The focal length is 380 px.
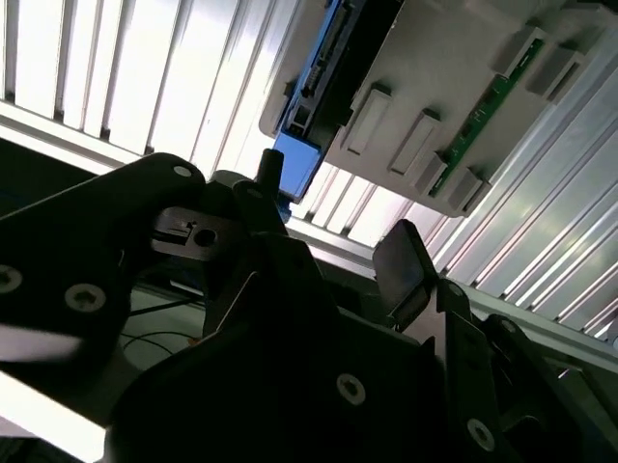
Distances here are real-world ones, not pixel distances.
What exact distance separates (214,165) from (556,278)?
37.4 centimetres

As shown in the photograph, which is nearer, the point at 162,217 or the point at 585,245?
the point at 162,217

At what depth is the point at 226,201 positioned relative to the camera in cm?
11.0

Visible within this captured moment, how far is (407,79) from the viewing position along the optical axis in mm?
297

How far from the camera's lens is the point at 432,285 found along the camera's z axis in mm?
124

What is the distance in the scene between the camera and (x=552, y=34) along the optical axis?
0.914 feet

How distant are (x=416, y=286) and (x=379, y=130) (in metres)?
0.22

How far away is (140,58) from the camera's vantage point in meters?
0.30

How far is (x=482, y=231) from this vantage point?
379mm

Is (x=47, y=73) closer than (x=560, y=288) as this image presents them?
Yes

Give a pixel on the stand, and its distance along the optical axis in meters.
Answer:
[454,87], 0.300 meters

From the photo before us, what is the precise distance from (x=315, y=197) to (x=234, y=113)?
0.346 ft

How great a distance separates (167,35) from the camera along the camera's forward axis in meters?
0.29

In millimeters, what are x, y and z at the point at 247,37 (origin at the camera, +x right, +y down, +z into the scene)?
(-47, -149, 293)

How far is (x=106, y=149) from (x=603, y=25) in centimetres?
40.9

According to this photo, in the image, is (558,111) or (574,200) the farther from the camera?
(574,200)

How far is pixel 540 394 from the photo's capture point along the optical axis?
98 millimetres

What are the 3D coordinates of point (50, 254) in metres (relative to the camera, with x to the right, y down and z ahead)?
(-0.045, 0.004, 0.066)
